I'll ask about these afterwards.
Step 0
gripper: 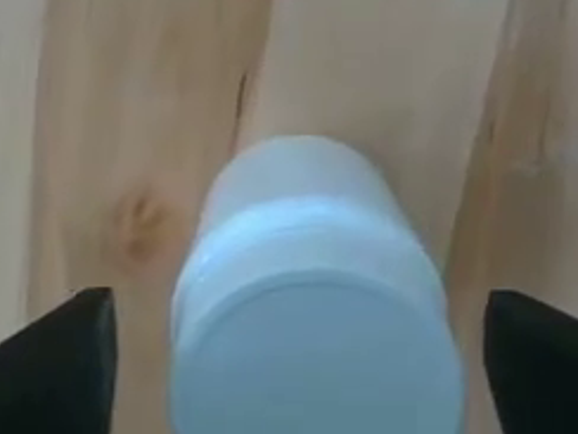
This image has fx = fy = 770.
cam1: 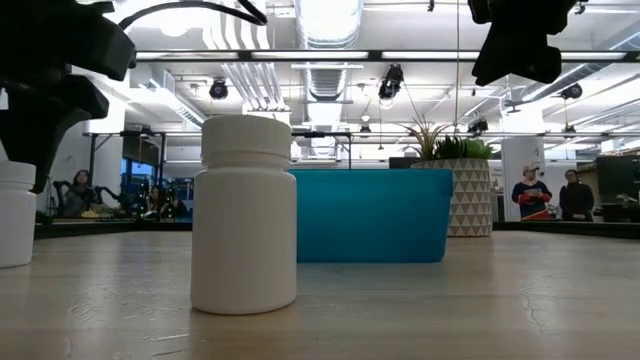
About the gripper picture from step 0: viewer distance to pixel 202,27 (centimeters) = 14.0
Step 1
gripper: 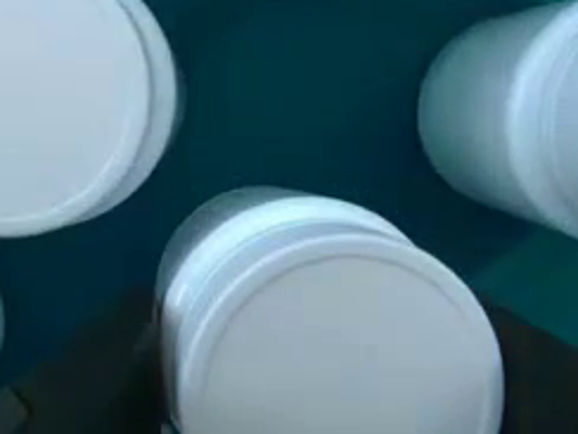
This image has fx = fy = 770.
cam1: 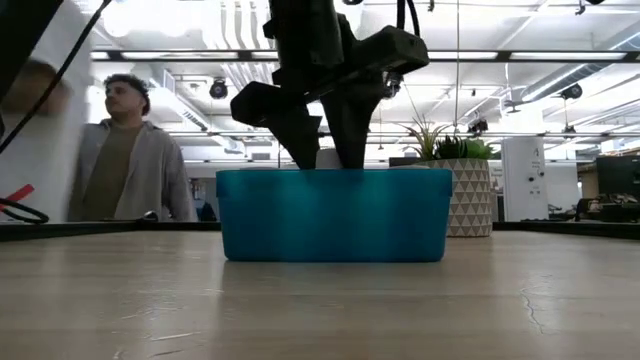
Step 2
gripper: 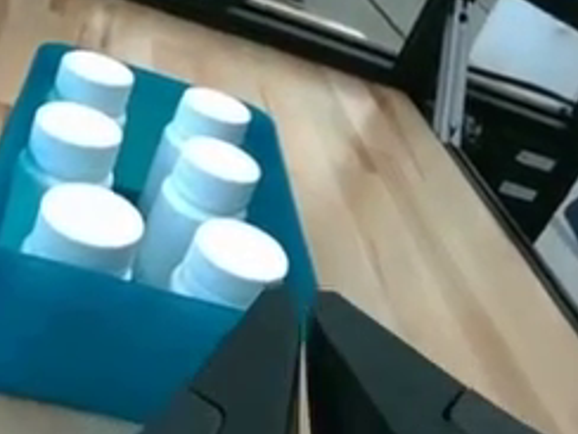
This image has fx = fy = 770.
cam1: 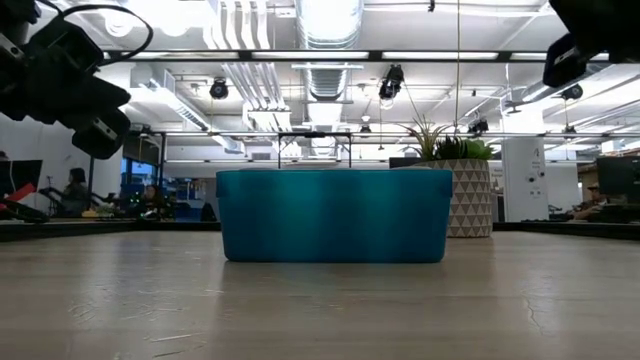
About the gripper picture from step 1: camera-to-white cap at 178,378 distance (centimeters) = 8.4
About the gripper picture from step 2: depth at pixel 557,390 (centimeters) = 38.3
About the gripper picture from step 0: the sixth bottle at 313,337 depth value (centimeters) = 8.3
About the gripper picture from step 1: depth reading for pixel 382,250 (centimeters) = 8.4
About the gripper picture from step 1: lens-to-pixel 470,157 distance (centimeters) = 14.1
